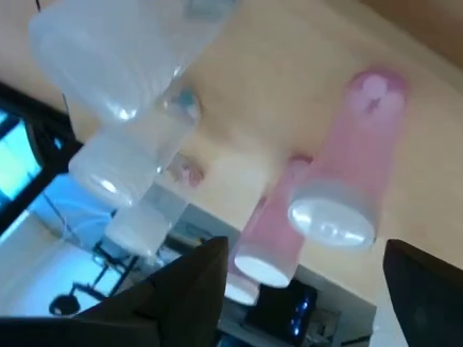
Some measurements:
Q1. Putting the white cap at column 331, row 215 and the small pink bottle at column 242, row 291 in a lunchbox without changing their sideways order in the image, on which side does the white cap at column 331, row 215 end up: right or left?
A1. right

Q2. Which piece, left or right, would the white cap at column 331, row 215 land in if the picture were sliced top to bottom at a point between the white cap at column 331, row 215 and the small pink bottle at column 242, row 291?
A2. right

Q3. A horizontal line sweeps down the photo from the top edge. Which of the white cap at column 331, row 215 or the small pink bottle at column 242, row 291 does it touch first?
A3. the white cap

